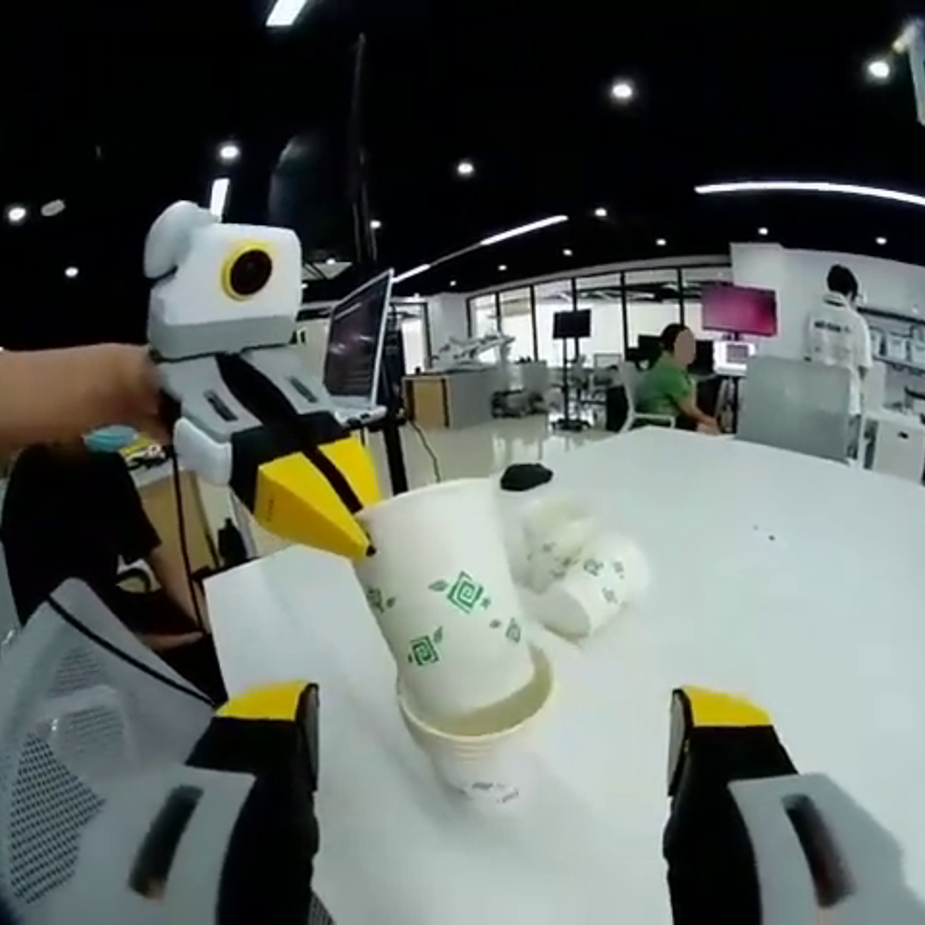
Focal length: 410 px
From the image, the width of the white paper cup at 436,577 is estimated at 5.5 cm.
